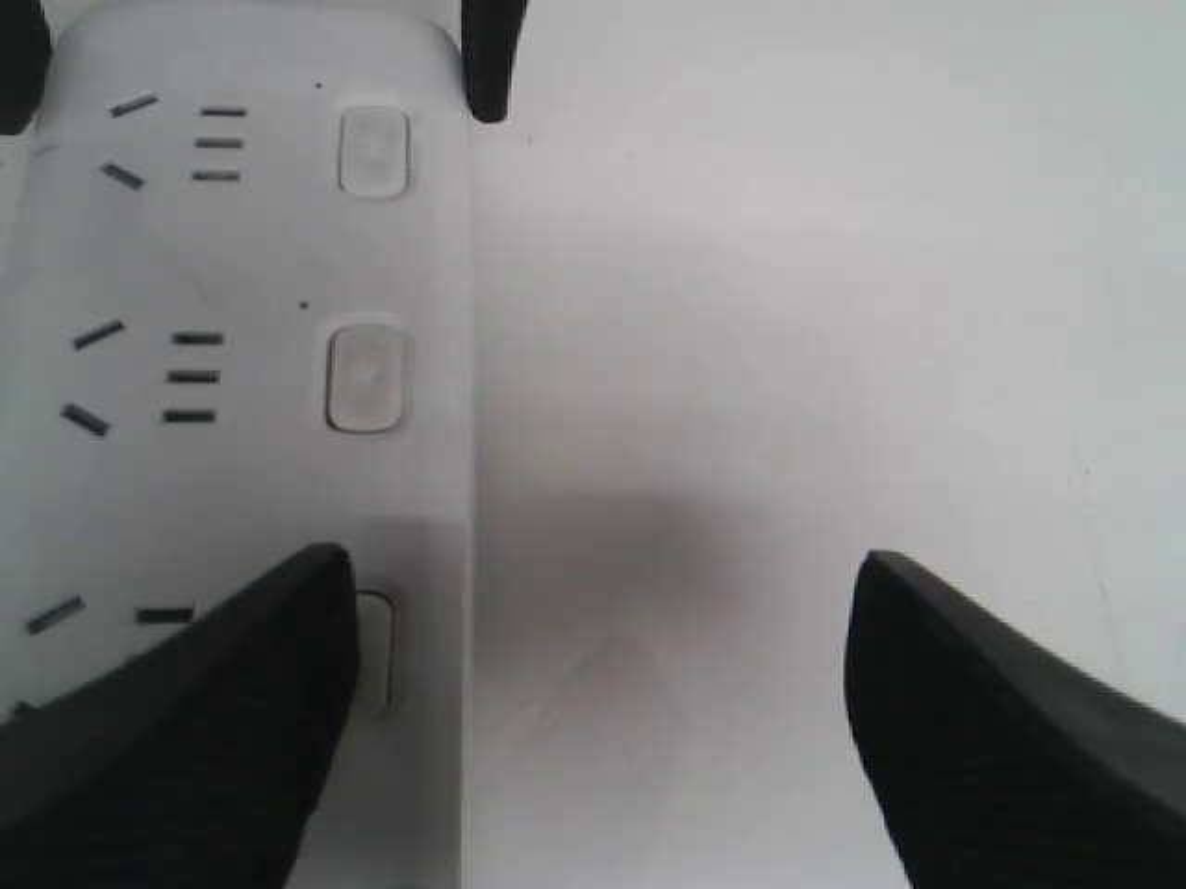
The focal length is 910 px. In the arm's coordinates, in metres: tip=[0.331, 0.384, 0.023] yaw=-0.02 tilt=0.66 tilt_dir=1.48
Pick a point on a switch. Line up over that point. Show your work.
Switch: at (377, 651)
Where the gripper would land: (584, 665)
Gap right in the image: about -0.030 m
Gap up in the image: about 0.000 m
Image right, in the arm's axes = (cos(yaw), sin(yaw)) = (cos(-0.02), sin(-0.02)) = (1.000, -0.020)
Image up, in the arm's axes = (-sin(yaw), cos(yaw)) = (0.020, 1.000)
Move = gap right * image right + gap up * image up = -0.030 * (1.000, -0.020) + 0.000 * (0.020, 1.000) = (-0.030, 0.001) m
Target = tip + move = (0.331, 0.384) + (-0.030, 0.001) = (0.301, 0.385) m
Length of the move = sqrt((-0.030)^2 + 0.001^2) = 0.030 m
Lined up before moving (within 0.02 m)? 0.030 >= 0.02, so no
